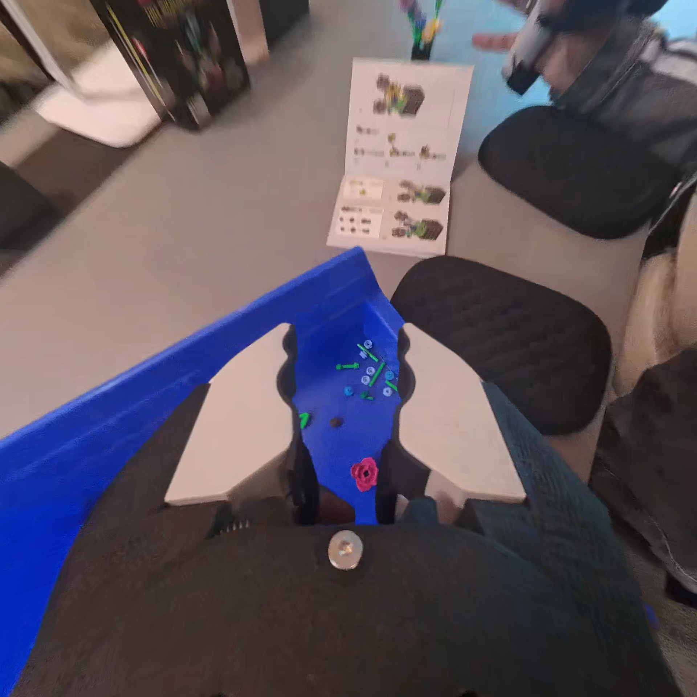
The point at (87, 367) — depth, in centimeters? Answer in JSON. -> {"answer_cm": 27}
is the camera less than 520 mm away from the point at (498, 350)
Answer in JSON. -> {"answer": true}
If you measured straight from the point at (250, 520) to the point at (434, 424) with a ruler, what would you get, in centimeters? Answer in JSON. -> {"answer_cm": 5}
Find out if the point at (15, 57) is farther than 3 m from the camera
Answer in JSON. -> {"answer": false}
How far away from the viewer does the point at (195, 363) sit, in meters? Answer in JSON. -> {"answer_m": 0.17}
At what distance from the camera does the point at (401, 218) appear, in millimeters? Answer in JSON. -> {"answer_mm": 307}
